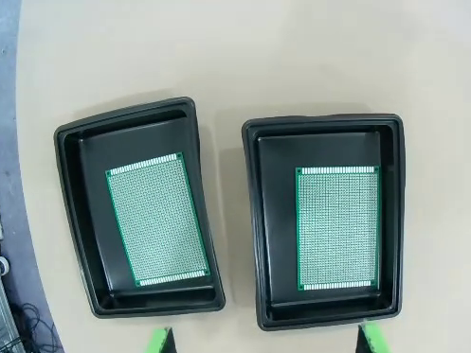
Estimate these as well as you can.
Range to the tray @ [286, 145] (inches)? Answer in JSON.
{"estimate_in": 11.9}

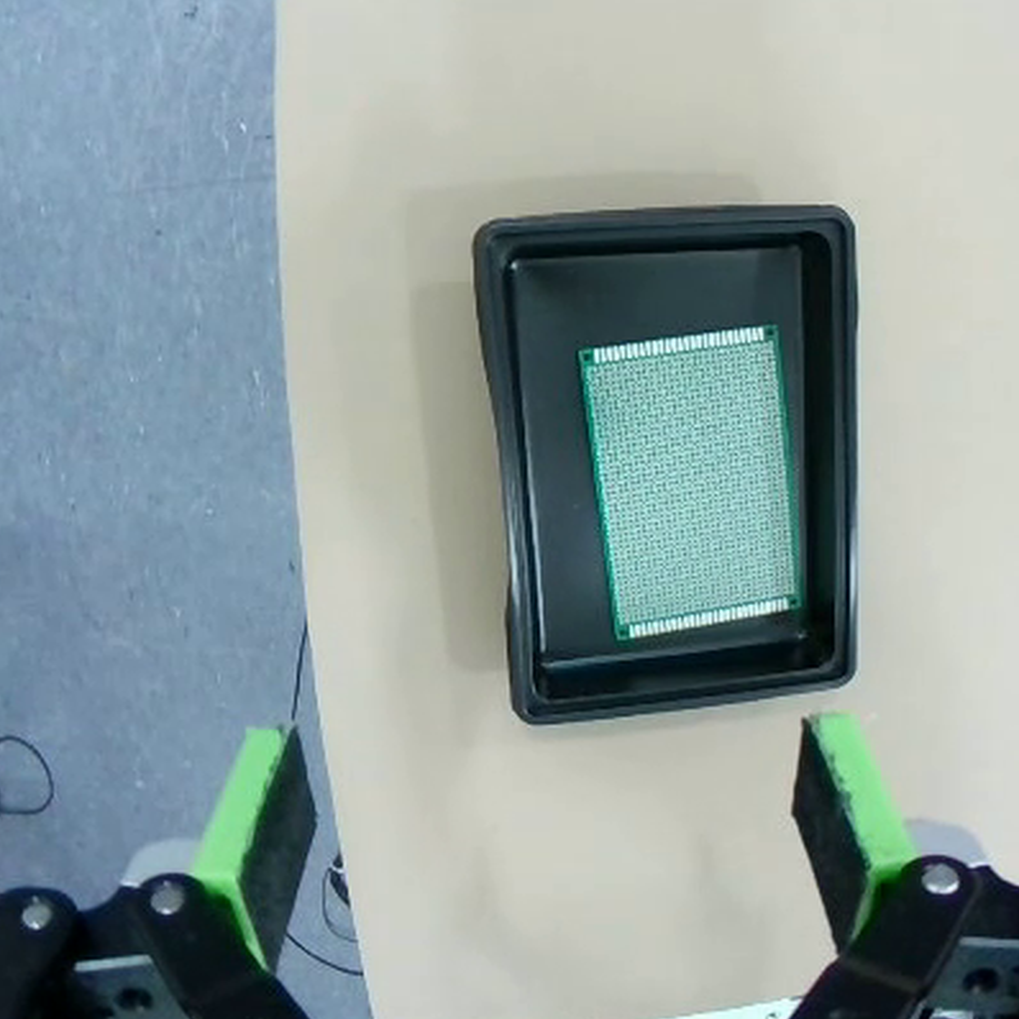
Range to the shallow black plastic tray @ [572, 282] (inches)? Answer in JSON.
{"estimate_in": 13.5}

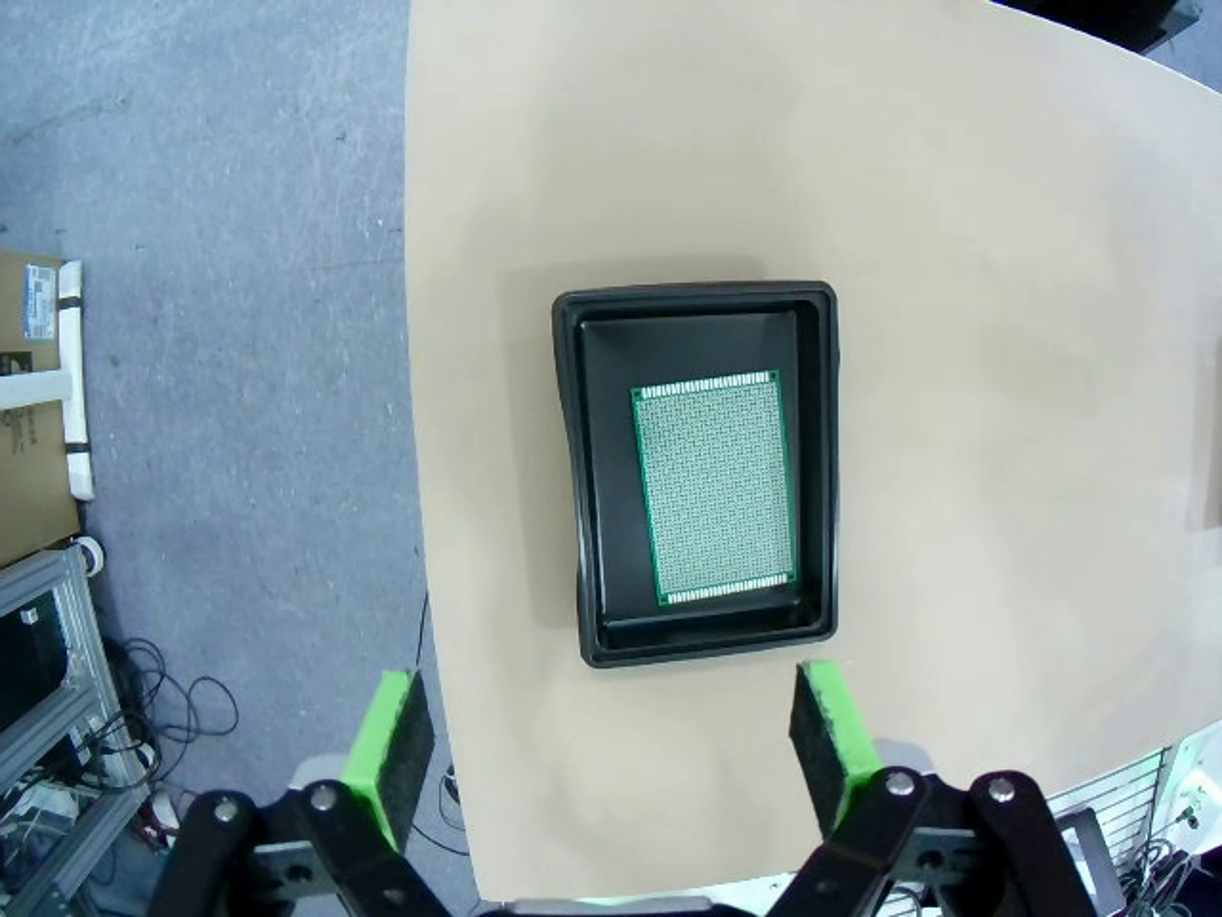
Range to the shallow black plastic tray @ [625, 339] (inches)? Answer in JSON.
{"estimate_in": 13.5}

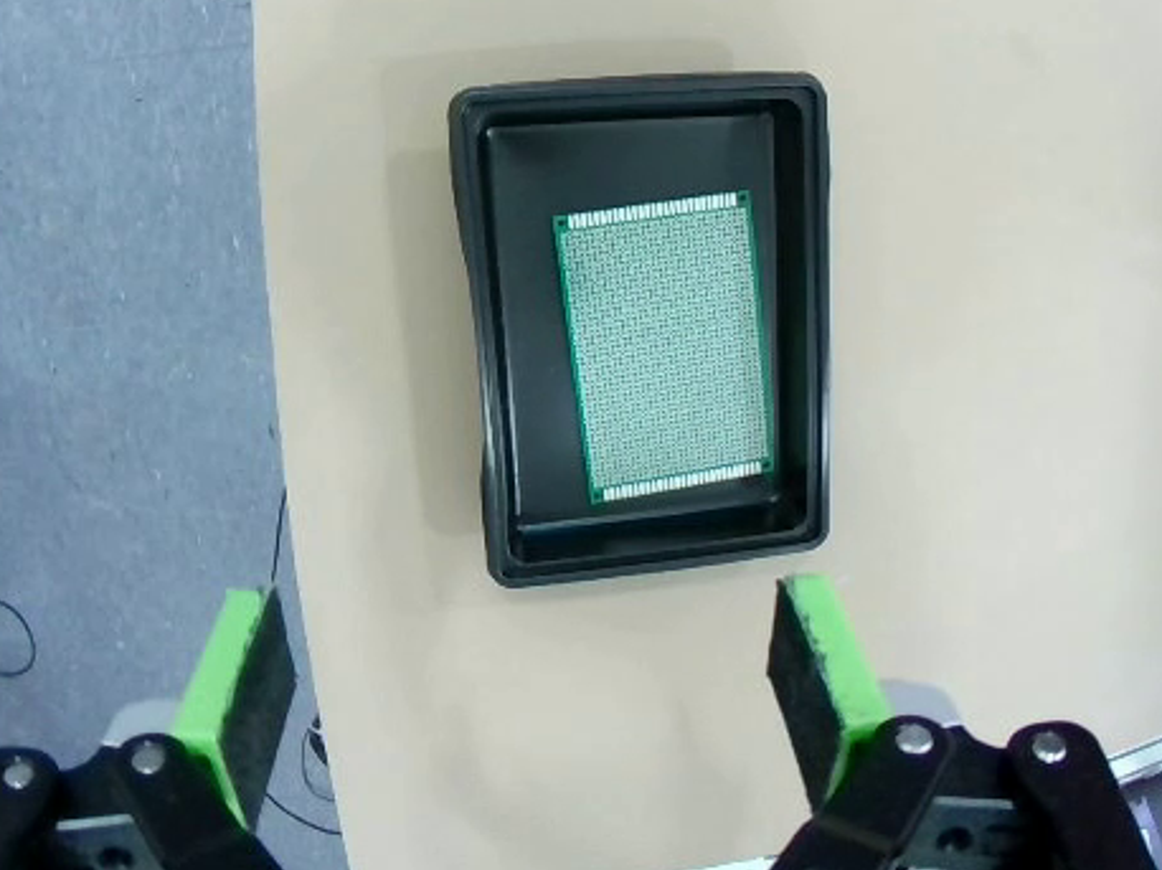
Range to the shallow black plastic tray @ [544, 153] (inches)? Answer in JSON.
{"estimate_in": 13.5}

